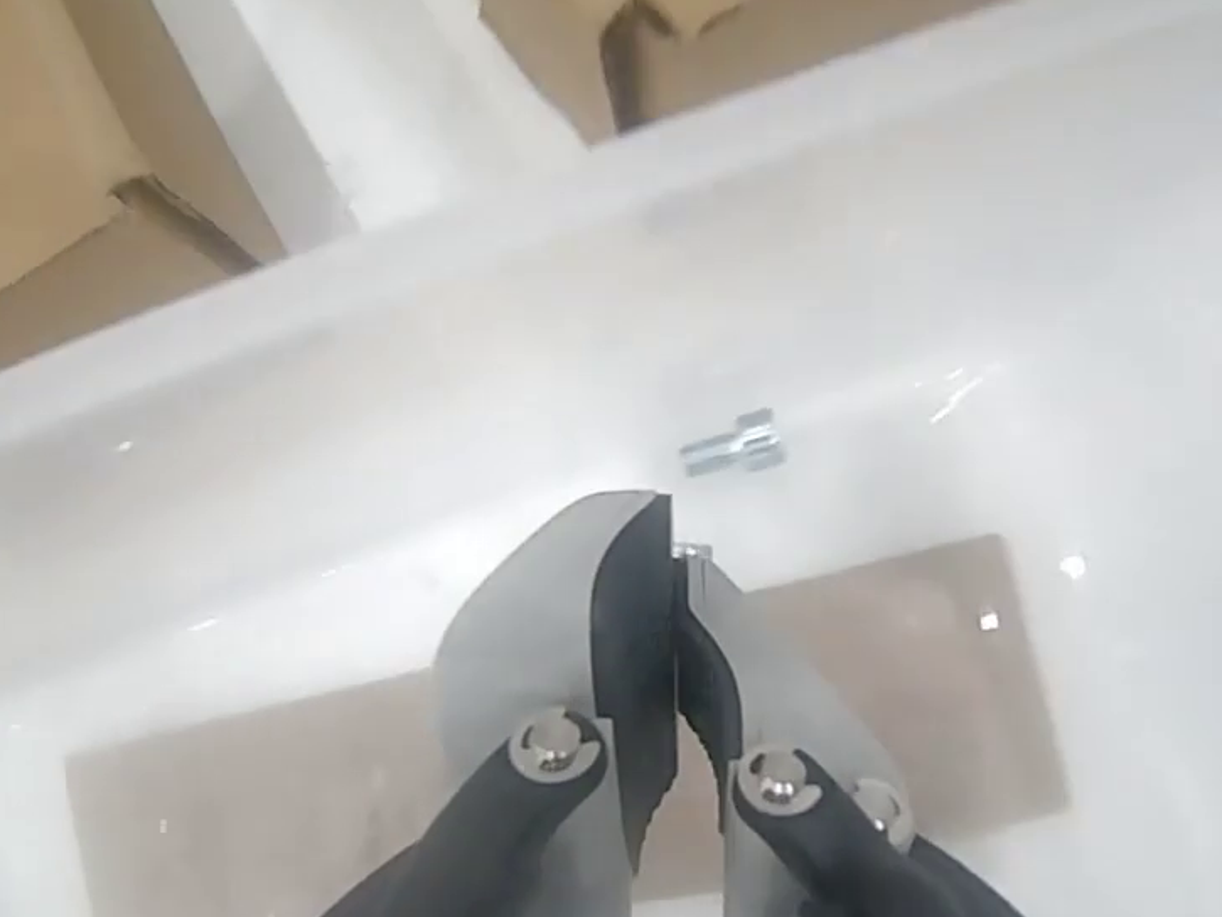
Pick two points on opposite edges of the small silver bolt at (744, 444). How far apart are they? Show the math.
Real span ≈ 2.3 cm
Edge pixels: (683, 465), (779, 433)
Apparent span = √((779 - 683)² + (465 - 433)²) = 101 px
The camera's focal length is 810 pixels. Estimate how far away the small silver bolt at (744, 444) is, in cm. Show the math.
Depth = focal length × real span / apparent span = 810 × 2.3 / 101 = 18.4 cm
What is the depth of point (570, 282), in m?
0.185
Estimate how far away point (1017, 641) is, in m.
0.176
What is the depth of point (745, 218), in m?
0.185
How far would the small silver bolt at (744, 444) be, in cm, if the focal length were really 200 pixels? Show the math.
Depth = focal length × real span / apparent span = 200 × 2.3 / 101 = 4.6 cm
